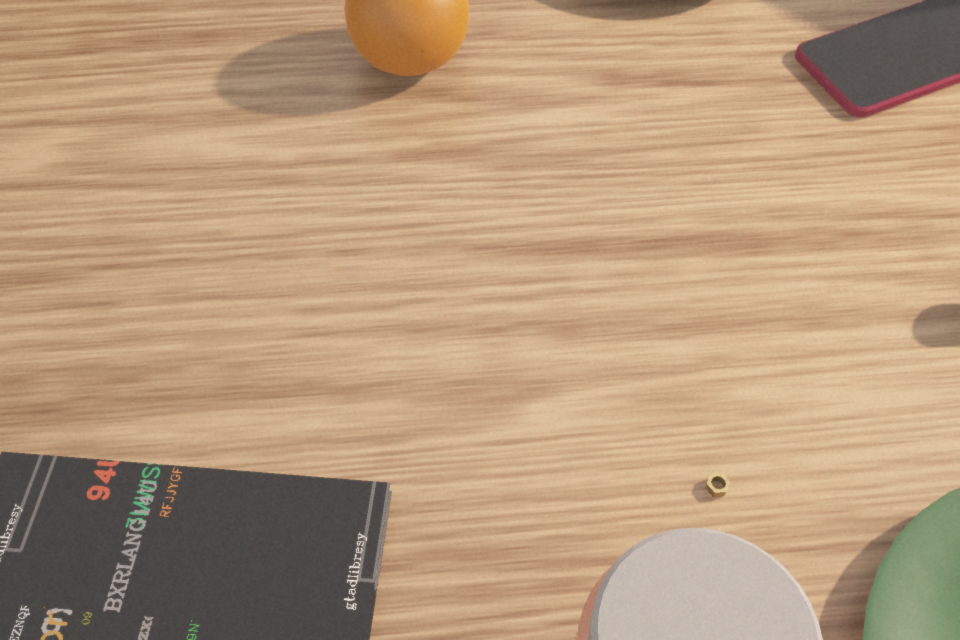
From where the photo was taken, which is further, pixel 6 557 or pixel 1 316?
pixel 1 316

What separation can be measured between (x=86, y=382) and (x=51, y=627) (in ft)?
0.424

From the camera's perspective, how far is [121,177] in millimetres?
581

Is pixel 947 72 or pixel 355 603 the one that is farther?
pixel 947 72

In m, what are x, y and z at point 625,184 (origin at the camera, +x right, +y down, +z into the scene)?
(0.085, -0.079, 0.576)

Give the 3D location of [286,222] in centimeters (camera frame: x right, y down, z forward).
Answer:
(-11.0, -5.5, 56.0)

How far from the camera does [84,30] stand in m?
0.656

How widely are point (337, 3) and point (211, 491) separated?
0.365 meters

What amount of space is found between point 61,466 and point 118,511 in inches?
1.53

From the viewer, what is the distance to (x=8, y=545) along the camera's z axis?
441mm

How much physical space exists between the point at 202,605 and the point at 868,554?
0.975ft

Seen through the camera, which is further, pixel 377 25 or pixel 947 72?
pixel 947 72

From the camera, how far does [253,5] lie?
670mm

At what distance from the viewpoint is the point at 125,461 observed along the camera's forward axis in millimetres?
464

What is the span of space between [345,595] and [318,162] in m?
0.269

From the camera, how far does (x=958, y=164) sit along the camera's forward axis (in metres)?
0.584

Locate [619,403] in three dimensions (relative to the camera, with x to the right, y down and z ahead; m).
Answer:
(0.070, 0.042, 0.493)

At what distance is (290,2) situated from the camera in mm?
671

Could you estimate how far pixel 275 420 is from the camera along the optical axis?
488 millimetres

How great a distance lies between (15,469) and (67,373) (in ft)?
0.197

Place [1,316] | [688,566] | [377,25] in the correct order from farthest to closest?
[377,25] > [1,316] > [688,566]

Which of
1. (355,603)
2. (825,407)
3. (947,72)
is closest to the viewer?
(355,603)

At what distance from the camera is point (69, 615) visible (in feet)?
1.388
